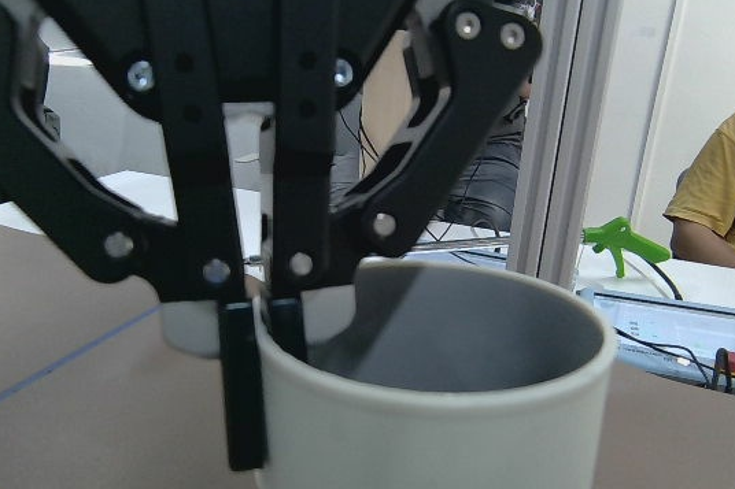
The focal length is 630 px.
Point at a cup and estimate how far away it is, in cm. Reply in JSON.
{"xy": [435, 433], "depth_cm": 11.8}
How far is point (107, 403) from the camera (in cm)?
54.5
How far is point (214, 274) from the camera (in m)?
0.135
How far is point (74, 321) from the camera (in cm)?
68.7
